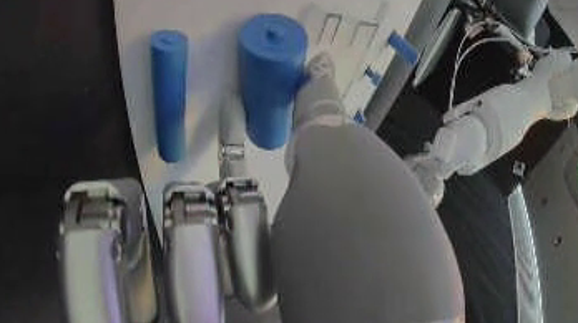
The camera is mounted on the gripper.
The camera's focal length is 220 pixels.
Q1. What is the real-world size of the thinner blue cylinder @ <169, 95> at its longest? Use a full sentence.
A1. Along its longest axis, the thinner blue cylinder @ <169, 95> measures 48 millimetres.

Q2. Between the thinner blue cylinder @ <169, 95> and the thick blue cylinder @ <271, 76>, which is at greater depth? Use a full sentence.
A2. Of the thinner blue cylinder @ <169, 95> and the thick blue cylinder @ <271, 76>, the more distant from the viewpoint is the thick blue cylinder.

